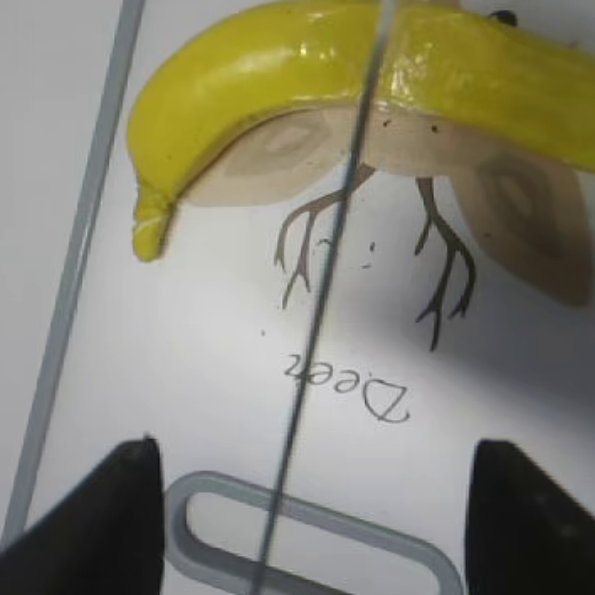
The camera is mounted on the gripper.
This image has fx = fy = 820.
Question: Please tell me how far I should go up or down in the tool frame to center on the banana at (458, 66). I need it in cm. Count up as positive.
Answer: 5

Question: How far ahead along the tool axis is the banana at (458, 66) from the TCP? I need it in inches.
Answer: 6

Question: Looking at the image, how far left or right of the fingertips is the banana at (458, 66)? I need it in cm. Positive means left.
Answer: -4

